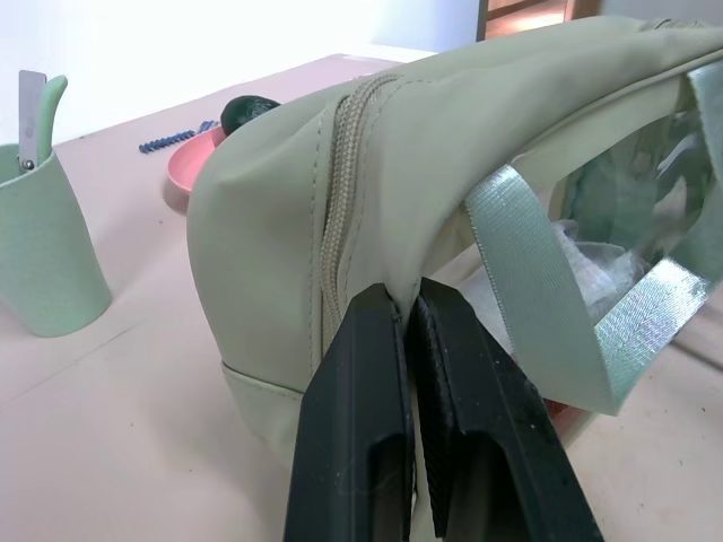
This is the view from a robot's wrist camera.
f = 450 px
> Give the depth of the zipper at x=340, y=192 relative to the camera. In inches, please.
Around 4.2 inches.
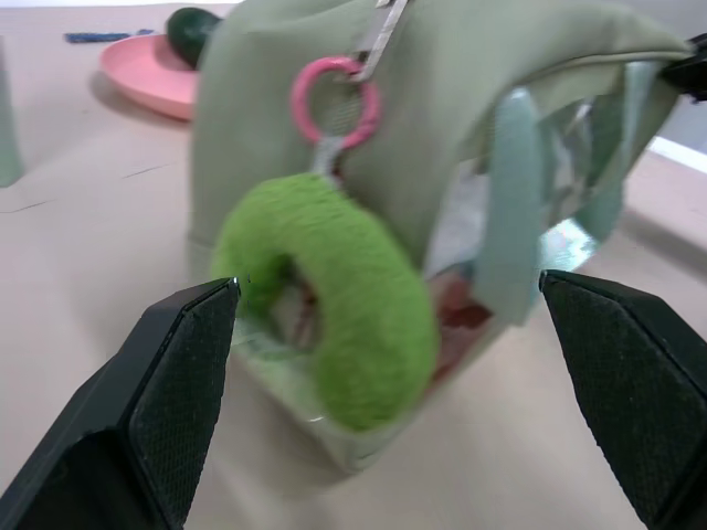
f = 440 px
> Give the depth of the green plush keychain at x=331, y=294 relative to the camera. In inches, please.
Around 4.0 inches.
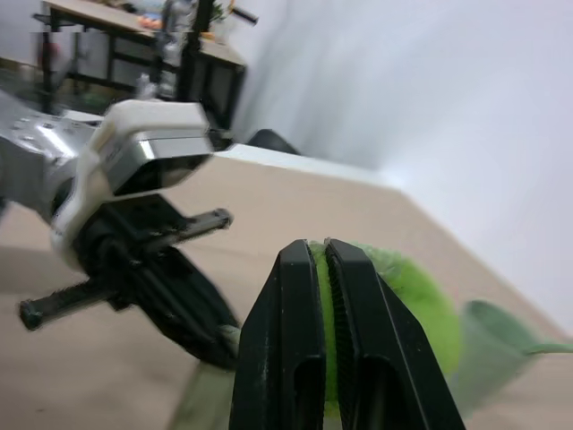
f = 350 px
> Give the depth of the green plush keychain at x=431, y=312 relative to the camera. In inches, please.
Around 4.2 inches.
